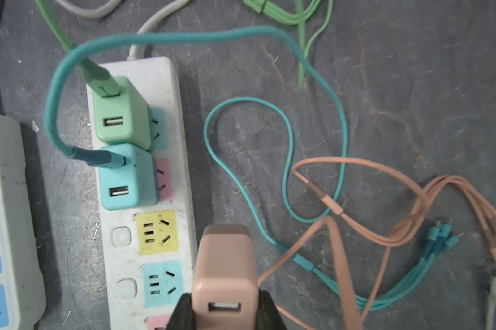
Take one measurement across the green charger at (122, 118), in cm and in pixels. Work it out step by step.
Real size ≈ 4.1 cm
Edges: (117, 76), (125, 142)
Size in the image = √((125 - 117)² + (142 - 76)²) = 66 px
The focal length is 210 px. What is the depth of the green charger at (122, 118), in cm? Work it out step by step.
Distance from the camera = focal length × real size / size in the image = 210 × 4.1 / 66 = 13.0 cm
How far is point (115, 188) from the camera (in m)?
0.137
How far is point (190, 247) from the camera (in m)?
0.181
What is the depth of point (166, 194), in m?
0.181
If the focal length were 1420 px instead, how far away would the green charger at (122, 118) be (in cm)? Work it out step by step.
Distance from the camera = focal length × real size / size in the image = 1420 × 4.1 / 66 = 88.2 cm
